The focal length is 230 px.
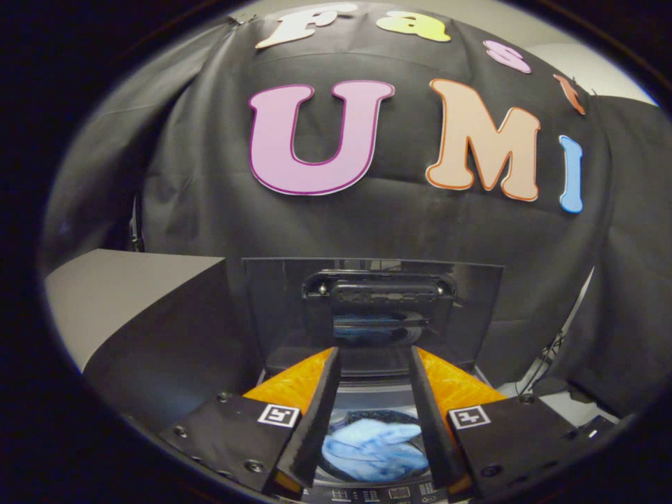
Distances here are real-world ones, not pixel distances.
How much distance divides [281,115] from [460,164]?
0.373 metres

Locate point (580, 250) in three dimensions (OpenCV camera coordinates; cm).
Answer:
(76.7, -1.7, 41.4)

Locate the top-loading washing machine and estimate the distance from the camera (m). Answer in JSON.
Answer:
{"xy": [372, 402], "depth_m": 0.249}

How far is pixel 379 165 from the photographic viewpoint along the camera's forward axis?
0.392m

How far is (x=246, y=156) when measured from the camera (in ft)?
1.368

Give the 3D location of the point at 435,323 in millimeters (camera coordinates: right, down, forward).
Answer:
(131, 110, 273)

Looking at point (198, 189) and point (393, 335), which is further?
point (198, 189)

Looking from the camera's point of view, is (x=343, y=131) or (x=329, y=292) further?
(x=343, y=131)

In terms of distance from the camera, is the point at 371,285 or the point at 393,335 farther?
the point at 393,335

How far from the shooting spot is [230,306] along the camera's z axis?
27.7cm

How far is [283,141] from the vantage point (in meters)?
0.398

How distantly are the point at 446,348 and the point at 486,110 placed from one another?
0.540 meters

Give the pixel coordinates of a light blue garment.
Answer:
(373, 448)

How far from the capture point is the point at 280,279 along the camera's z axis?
0.266 metres

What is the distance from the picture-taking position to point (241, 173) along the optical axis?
0.429 metres

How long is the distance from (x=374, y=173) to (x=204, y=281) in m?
0.343

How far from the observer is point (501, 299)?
47.0cm

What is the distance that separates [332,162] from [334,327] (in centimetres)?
32.5

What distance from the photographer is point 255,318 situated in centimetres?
28.5
